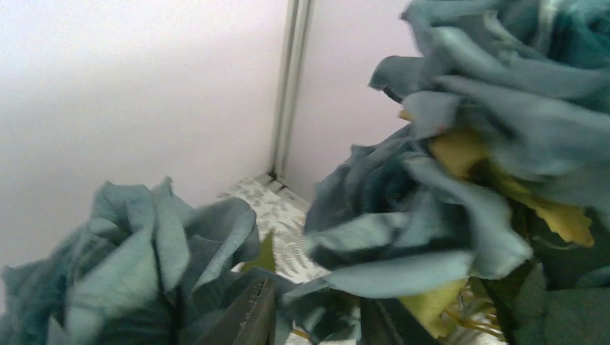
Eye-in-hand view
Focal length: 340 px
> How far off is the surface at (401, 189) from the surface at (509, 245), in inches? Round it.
1 in
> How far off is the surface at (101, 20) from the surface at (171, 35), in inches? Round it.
3 in
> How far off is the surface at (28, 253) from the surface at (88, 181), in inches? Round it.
4 in
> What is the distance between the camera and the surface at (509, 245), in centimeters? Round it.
7 cm
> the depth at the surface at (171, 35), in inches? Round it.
16 in
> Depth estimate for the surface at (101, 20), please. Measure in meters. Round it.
0.34 m
